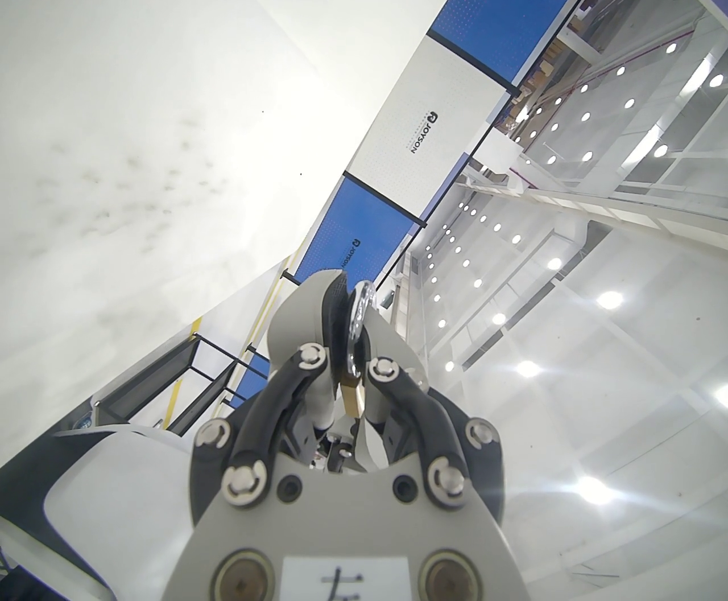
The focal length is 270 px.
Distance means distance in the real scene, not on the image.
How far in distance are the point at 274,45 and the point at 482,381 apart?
9807 mm

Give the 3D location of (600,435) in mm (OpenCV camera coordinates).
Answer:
(5457, 2947, 5635)

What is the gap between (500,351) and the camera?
8.509m

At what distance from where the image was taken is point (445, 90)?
7.943ft

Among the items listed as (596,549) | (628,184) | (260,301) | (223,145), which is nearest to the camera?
(223,145)

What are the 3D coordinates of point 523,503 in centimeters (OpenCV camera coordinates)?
(417.0, 496.2, 634.8)

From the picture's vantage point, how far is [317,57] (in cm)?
21.9

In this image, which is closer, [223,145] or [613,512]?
[223,145]

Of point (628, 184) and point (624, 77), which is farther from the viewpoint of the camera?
point (624, 77)

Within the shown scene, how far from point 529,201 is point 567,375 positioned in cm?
635.9

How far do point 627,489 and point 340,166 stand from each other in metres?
8.111

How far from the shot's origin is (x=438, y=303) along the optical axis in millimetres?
11146

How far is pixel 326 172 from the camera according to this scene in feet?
1.539

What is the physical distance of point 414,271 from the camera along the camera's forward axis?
481.07 inches

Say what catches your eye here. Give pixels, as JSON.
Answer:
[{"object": "lock", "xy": [354, 399]}]

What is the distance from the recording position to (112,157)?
0.119 meters

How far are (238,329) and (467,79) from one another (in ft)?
11.763

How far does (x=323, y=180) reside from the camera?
48.9cm
